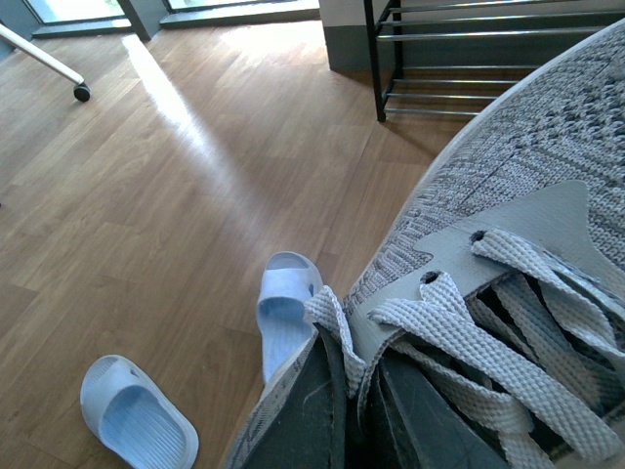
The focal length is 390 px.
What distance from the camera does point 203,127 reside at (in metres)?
1.03

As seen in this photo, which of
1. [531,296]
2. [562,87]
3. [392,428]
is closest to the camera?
[392,428]

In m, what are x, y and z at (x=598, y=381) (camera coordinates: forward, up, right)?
(0.080, -0.029, 0.060)

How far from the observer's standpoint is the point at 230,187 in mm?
847

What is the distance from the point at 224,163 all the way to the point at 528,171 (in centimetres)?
85.9

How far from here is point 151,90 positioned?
126.5 centimetres

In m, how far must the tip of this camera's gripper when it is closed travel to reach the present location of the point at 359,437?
0.03

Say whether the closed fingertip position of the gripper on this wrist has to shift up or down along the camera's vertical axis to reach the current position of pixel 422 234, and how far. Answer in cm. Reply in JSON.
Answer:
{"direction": "up", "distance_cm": 2.3}

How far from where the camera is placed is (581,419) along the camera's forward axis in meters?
0.07

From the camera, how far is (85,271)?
31.74 inches

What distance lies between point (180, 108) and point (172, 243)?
530mm

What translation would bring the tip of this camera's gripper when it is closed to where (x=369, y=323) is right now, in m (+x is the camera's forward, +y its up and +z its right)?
(-0.018, 0.003, 0.003)

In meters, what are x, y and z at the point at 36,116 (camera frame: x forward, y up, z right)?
(1.369, 0.437, -0.978)

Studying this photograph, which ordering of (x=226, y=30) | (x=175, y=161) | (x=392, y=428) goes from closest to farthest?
(x=392, y=428), (x=175, y=161), (x=226, y=30)

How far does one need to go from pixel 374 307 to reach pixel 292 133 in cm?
86.2

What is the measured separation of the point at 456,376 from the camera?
7.8cm

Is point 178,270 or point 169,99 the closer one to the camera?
point 178,270

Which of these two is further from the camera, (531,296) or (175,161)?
(175,161)

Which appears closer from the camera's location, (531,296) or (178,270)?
(531,296)

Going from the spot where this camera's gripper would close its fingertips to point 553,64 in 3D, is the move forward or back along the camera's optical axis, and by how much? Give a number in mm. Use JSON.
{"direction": "forward", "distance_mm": 27}

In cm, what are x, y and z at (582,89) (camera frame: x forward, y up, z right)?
(11.1, 4.3, 7.8)

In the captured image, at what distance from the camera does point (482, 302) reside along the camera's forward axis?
0.09m

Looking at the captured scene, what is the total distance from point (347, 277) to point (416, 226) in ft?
1.68

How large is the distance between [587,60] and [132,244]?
84.0cm

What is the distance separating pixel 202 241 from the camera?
769mm

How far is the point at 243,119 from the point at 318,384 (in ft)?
3.29

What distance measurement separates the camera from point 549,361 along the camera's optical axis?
0.08 metres
